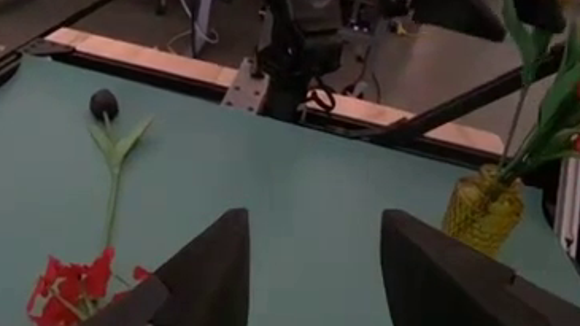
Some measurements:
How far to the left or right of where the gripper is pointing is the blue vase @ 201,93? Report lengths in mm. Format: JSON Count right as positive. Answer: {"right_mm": null}
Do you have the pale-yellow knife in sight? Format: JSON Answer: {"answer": false}
